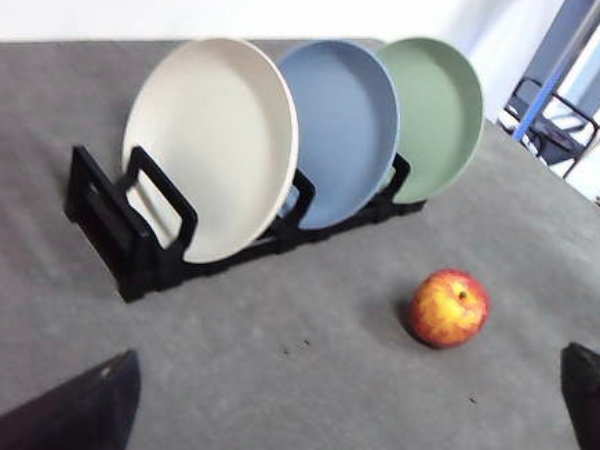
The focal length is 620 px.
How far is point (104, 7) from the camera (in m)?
0.815
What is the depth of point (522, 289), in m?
0.756
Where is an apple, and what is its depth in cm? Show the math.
Pixel: (450, 302)
Endpoints: (431, 343), (467, 273)
Span in pixels = √((467 - 431)² + (343 - 273)²) = 79 px
True span ≈ 7.8 cm
Depth = focal length × true span / span in pixels = 620 × 7.8 / 79 = 61.2 cm
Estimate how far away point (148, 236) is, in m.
0.492
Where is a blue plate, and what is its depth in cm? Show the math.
Pixel: (340, 84)
Endpoints: (332, 41), (355, 212)
Span in pixels = √((355 - 332)² + (212 - 41)²) = 173 px
True span ≈ 18.5 cm
Depth = focal length × true span / span in pixels = 620 × 18.5 / 173 = 66.3 cm
